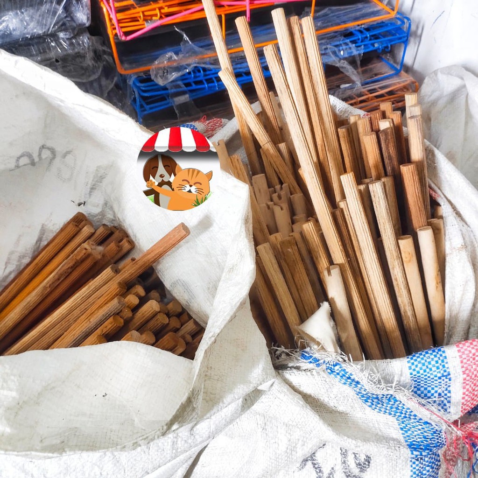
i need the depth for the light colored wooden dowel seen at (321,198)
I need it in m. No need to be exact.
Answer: 0.90 m
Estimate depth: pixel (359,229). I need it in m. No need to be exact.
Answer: 0.87 m
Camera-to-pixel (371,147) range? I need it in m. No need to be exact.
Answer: 0.91 m
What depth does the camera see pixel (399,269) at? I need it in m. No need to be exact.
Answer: 0.90 m
